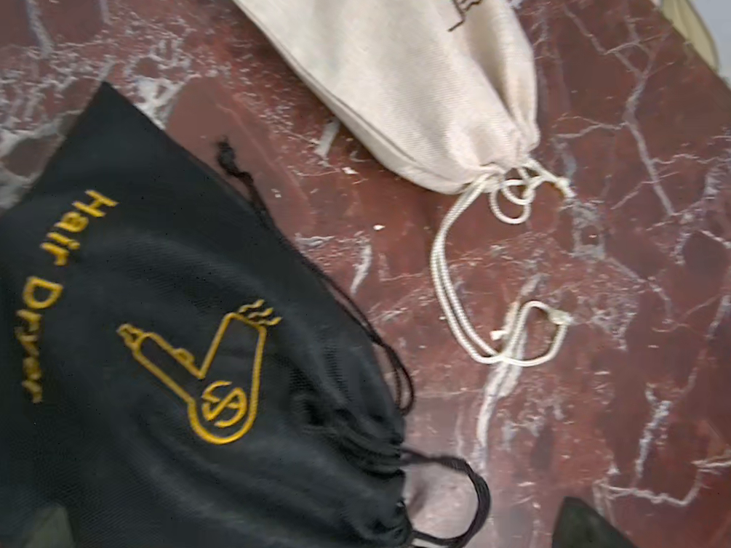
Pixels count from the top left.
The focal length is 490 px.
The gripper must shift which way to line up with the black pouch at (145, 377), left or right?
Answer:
Left
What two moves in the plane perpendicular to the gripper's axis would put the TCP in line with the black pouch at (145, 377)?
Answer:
0.068 metres to the left; 0.049 metres down
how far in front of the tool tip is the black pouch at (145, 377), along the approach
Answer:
0.094 metres
